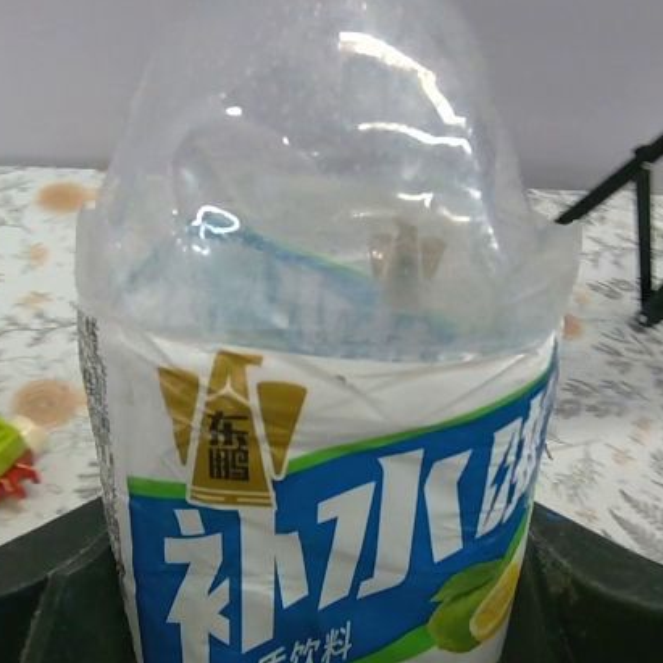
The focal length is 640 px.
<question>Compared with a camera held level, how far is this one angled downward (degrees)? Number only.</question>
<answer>49</answer>
